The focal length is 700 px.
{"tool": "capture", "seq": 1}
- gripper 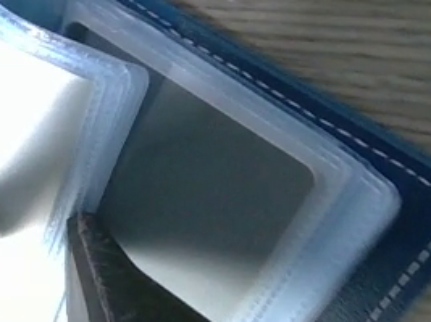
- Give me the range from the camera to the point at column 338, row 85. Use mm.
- roughly 122 mm
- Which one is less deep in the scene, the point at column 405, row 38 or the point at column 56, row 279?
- the point at column 405, row 38
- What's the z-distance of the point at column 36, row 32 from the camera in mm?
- roughly 124 mm
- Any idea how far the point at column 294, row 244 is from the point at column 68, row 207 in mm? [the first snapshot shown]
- roughly 47 mm
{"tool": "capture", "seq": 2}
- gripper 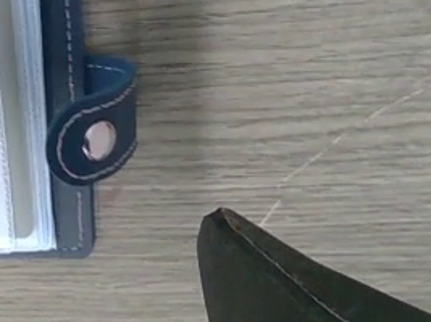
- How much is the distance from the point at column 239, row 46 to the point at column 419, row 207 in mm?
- roughly 68 mm
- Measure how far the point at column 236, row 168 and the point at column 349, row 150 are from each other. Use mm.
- roughly 30 mm
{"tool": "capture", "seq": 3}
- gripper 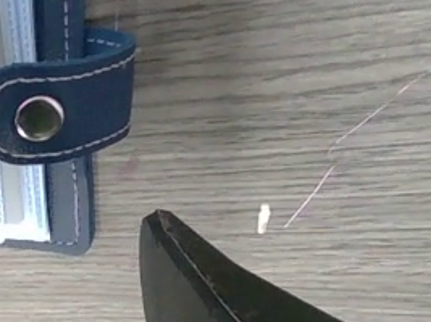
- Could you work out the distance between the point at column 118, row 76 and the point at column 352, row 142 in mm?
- roughly 56 mm
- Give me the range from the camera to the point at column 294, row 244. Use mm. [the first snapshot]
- roughly 129 mm
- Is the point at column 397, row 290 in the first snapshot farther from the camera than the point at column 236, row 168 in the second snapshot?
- no
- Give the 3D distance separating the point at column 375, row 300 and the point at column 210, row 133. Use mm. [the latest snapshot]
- roughly 60 mm
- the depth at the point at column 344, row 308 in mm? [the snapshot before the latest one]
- roughly 98 mm
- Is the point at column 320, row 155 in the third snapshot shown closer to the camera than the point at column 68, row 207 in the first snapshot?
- no
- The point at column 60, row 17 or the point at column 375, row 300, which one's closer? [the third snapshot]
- the point at column 60, row 17
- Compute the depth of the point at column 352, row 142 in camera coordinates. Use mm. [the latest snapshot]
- roughly 170 mm
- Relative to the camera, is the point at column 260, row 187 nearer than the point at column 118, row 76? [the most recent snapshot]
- no
